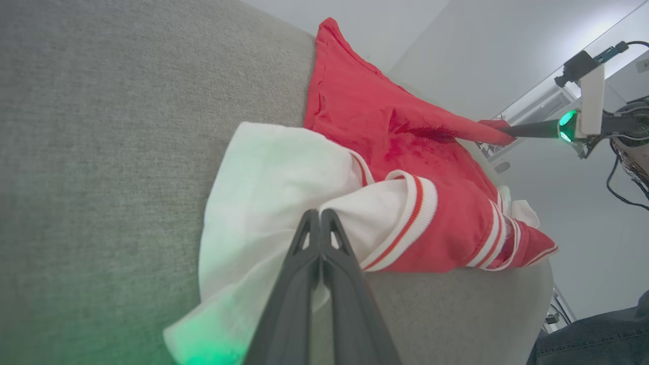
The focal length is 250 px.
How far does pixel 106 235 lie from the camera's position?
0.09m

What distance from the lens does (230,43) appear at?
0.623 feet

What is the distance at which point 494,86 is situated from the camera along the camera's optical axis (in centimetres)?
101.3

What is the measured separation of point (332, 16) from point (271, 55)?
409mm

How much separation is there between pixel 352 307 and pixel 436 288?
0.16 metres

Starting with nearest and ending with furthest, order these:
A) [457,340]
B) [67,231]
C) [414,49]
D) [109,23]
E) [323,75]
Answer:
[67,231]
[109,23]
[457,340]
[323,75]
[414,49]

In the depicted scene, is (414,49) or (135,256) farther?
(414,49)

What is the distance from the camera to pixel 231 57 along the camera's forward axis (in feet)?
0.59

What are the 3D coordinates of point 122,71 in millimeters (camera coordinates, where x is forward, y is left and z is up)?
(123, 105, 62)

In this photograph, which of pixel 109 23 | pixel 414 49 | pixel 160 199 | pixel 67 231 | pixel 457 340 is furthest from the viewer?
pixel 414 49

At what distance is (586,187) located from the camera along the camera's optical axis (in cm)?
107.5

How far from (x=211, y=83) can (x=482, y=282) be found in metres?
0.29

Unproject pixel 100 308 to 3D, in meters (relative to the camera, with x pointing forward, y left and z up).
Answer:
(0.077, 0.075, -0.038)

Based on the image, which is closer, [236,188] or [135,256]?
[135,256]

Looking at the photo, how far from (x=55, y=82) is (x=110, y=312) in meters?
0.10

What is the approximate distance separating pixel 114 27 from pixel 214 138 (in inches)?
3.50

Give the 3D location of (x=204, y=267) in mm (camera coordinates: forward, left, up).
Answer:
(100, 50, -31)

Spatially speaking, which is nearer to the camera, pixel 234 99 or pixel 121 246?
pixel 121 246

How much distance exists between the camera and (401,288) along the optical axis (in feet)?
0.54

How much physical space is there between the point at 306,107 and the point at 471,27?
2.531 feet

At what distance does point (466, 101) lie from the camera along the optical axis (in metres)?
1.04

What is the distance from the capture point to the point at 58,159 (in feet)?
0.29

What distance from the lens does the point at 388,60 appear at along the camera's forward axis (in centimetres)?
69.5
